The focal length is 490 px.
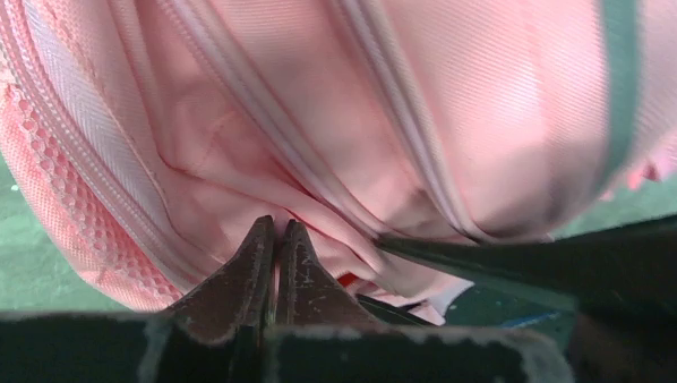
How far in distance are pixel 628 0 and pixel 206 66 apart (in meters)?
0.112

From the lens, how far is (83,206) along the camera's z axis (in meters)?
0.129

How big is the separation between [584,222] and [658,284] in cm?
23.8

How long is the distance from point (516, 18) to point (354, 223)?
0.287ft

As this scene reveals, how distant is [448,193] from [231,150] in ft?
0.227

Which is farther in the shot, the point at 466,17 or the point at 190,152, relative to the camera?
the point at 190,152

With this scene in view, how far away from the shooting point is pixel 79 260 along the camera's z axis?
0.445 ft

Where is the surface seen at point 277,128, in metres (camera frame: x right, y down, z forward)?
(-0.018, -0.019, 0.146)

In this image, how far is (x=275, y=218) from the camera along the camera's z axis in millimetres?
162

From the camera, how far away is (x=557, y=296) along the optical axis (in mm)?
149

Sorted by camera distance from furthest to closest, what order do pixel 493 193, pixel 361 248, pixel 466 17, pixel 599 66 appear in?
pixel 361 248 > pixel 493 193 > pixel 599 66 > pixel 466 17

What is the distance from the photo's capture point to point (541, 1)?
12.0 centimetres

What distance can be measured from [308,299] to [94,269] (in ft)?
0.276

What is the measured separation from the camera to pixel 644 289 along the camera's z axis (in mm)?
126

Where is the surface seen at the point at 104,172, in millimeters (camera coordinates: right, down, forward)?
(-58, -5, 117)

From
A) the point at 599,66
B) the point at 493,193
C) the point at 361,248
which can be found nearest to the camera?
the point at 599,66

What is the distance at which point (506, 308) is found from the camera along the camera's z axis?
0.351 metres

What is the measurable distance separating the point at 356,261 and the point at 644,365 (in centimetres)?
9.0

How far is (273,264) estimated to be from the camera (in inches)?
4.29

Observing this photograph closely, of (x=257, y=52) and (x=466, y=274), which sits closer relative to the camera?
(x=257, y=52)

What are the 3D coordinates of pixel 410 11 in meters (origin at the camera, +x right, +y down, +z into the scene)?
(0.016, -0.041, 0.111)

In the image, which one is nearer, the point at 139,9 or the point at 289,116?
the point at 139,9

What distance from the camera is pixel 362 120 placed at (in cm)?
15.6
